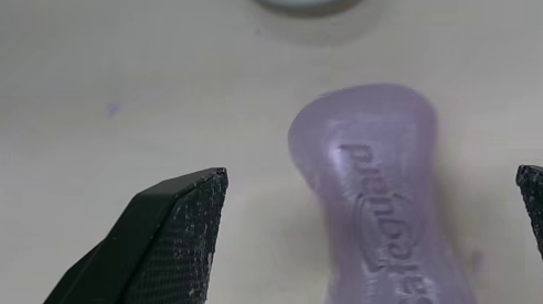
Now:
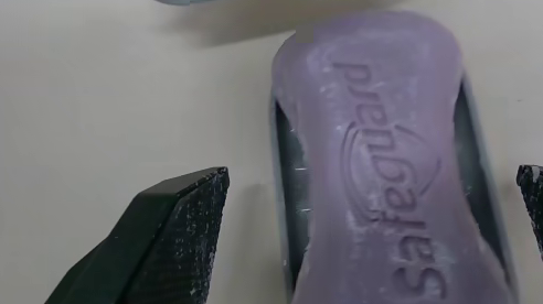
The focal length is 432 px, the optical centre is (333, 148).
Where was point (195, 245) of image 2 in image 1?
on the gripper
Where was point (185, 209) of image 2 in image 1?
on the gripper
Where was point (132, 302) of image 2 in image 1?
on the gripper
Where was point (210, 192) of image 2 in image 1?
on the gripper
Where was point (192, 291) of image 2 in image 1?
on the gripper
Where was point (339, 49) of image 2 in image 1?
moved
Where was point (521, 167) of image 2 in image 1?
on the gripper
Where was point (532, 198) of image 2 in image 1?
on the gripper
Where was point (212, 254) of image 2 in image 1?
on the gripper
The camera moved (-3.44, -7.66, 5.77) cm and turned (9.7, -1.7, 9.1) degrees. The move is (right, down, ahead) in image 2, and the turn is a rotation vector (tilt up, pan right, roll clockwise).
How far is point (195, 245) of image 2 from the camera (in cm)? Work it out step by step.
Same point in image 1: it moves with the camera, so can't triangulate
Depth: about 8.0 cm
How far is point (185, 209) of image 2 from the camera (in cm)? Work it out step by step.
Same point in image 1: it moves with the camera, so can't triangulate
Depth: about 7.6 cm
